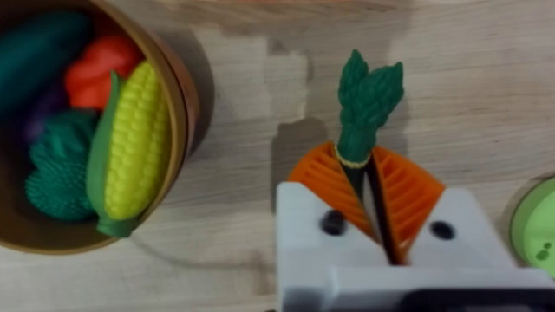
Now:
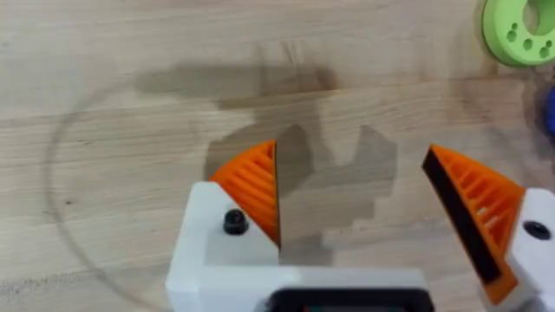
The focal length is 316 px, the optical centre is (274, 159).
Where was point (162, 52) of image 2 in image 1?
[167, 292]
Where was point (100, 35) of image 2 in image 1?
[113, 279]
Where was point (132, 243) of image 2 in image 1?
out of view
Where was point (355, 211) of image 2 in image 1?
out of view
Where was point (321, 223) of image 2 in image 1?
out of view
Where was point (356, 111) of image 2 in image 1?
out of view
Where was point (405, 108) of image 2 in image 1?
out of view
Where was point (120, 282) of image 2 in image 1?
out of view
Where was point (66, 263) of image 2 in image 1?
out of view
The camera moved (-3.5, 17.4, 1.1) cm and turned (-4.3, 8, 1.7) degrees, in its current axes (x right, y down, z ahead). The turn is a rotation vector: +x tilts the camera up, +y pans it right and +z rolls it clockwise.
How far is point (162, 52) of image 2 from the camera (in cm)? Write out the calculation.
Match in image 1: (167, 292)
Lens distortion: small
Corrected for the turn = (167, 292) rotated by (4.3, -8, -1.7) degrees = (123, 275)
Parallax in y = 275 - 52 = 223 px
Pixels from centre = 275 - 159 = 116 px
Depth = (focal length * move down - pixels from centre * move ahead) / parallax = (316 * 17.4 - 116 * 1.1) / 223 = (5498.4 - 127.6) / 223 = 5370.8 / 223 = 24.1 cm
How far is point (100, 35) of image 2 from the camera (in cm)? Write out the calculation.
Match in image 1: (113, 279)
Lens distortion: small
Corrected for the turn = (113, 279) rotated by (4.3, -8, -1.7) degrees = (62, 267)
Parallax in y = 267 - 35 = 232 px
Pixels from centre = 267 - 159 = 108 px
Depth = (focal length * move down - pixels from centre * move ahead) / parallax = (316 * 17.4 - 108 * 1.1) / 232 = (5498.4 - 118.8) / 232 = 5379.6 / 232 = 23.2 cm
